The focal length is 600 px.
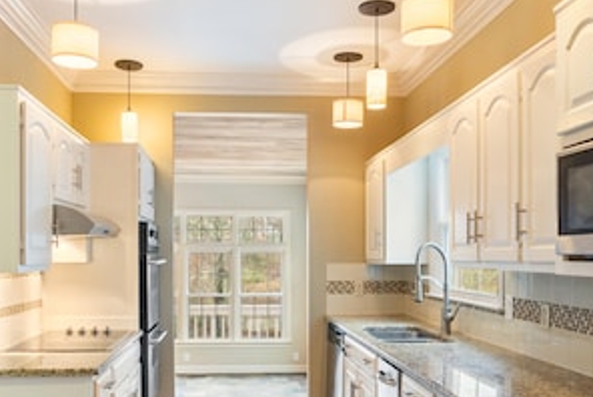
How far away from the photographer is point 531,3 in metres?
3.03

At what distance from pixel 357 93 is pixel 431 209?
1.28 metres

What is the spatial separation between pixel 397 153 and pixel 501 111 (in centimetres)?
149

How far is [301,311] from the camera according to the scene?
7594 millimetres

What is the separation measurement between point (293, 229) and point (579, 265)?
19.6 ft

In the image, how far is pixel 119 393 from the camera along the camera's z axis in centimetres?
307

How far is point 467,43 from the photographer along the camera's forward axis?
376cm

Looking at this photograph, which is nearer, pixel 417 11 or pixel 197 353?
pixel 417 11

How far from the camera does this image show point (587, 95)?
1813mm

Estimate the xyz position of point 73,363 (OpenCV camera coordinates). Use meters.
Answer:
(-1.01, 0.75, 2.62)

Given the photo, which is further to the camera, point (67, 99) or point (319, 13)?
point (67, 99)

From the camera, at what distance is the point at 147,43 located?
13.3 feet

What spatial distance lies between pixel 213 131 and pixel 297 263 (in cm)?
269

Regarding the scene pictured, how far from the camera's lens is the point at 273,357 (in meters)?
7.50

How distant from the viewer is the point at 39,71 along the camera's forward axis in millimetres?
3973

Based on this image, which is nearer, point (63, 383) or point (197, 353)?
point (63, 383)

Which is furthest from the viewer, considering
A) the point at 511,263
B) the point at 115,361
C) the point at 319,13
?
the point at 319,13

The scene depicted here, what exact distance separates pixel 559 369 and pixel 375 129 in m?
2.82

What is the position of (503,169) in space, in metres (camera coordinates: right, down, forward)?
(0.84, -0.11, 2.55)

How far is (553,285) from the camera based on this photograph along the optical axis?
8.74ft

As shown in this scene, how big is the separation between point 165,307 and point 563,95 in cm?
348

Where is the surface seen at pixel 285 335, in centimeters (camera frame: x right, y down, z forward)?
(-15, 178, 759)

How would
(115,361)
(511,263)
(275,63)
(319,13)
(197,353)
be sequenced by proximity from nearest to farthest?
1. (511,263)
2. (115,361)
3. (319,13)
4. (275,63)
5. (197,353)
